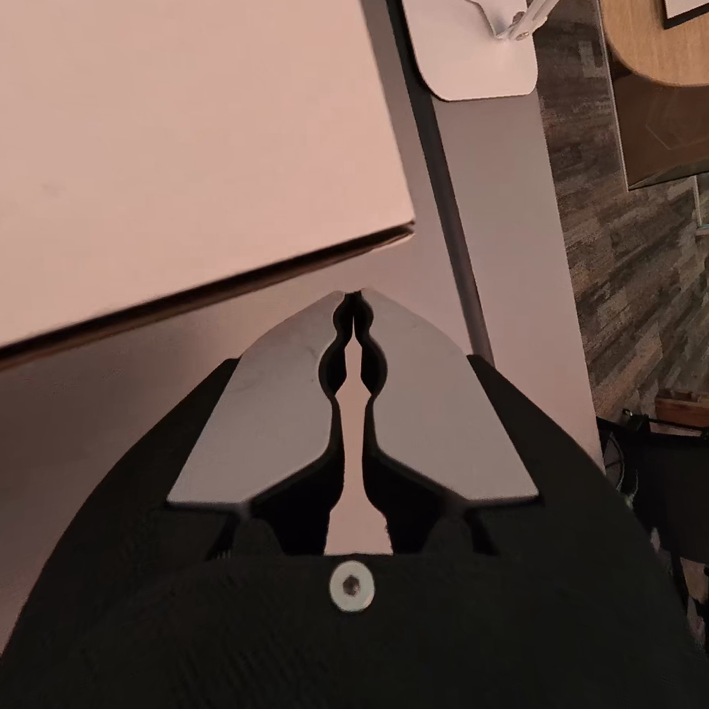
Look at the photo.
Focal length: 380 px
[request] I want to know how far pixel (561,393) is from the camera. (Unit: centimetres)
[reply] It's roughly 40.6 cm from the lens.
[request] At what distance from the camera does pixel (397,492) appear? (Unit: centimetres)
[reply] Estimated at 7.2 cm.
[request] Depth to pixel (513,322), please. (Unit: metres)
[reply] 0.349 m from the camera.
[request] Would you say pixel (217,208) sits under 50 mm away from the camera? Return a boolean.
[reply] false
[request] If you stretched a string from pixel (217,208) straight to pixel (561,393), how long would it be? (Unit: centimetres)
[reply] About 41.3 cm apart.
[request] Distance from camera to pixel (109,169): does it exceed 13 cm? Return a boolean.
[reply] false
